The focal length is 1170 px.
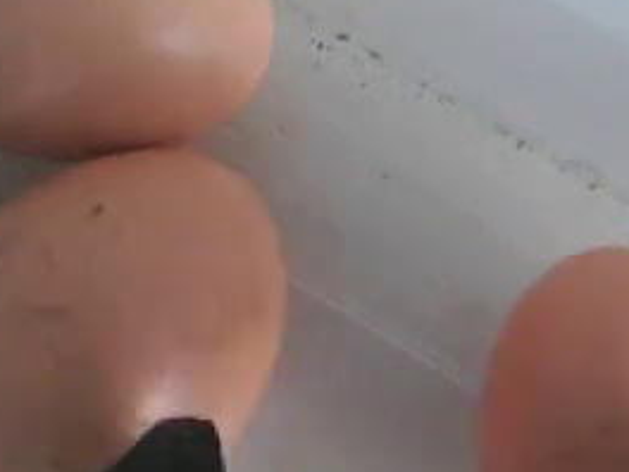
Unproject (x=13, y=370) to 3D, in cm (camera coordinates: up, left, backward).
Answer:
(-1.5, 3.4, -14.3)

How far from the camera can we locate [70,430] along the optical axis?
5.59 inches

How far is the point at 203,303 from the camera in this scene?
0.475 ft

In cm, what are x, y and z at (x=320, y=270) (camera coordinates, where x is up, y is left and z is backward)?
(-0.6, -0.1, -19.0)

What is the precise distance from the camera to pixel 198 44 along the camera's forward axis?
0.160 metres

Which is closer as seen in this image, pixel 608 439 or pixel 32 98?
pixel 608 439

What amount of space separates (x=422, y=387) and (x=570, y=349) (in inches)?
1.82

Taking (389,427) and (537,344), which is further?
(389,427)

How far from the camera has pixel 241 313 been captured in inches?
5.77

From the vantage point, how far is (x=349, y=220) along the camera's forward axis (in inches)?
7.54

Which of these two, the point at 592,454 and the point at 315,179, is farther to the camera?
the point at 315,179

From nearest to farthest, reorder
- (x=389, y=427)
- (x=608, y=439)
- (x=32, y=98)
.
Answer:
(x=608, y=439) → (x=32, y=98) → (x=389, y=427)

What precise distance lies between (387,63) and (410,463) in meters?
0.065

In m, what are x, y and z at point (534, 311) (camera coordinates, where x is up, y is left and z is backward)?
(-0.010, -0.028, -0.150)

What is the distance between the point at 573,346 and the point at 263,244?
0.041m

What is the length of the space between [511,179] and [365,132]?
2.5 centimetres

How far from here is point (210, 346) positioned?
0.476 ft

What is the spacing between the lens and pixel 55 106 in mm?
158

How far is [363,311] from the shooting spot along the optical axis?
18.9 cm

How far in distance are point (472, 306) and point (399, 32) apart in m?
0.048

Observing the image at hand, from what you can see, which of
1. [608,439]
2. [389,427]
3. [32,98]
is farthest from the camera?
[389,427]

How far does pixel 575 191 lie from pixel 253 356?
0.224 feet

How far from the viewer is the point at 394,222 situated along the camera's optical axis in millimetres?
191
